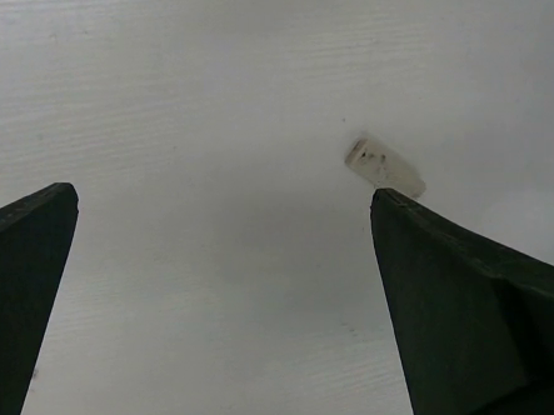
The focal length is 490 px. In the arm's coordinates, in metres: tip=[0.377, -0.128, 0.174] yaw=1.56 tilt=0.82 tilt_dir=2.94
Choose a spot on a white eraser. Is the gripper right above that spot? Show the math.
White eraser: at (370, 158)
Going straight down, the gripper lands at: (181, 146)
Offset right in the image ≈ 0.120 m
Offset up in the image ≈ -0.009 m
Image right, in the arm's axes = (cos(yaw), sin(yaw)) = (cos(1.56), sin(1.56)) = (0.011, 1.000)
Image up, in the arm's axes = (-sin(yaw), cos(yaw)) = (-1.000, 0.011)
Move = offset right · image right + offset up · image up = 0.120 · (0.011, 1.000) + (-0.009) · (-1.000, 0.011) = (0.010, 0.120) m
Target = tip + move = (0.377, -0.128) + (0.010, 0.120) = (0.387, -0.008) m
Distance to move = √(0.010² + 0.120²) = 0.120 m
Lined up (within 0.02 m)? 0.120 ≥ 0.02, so no
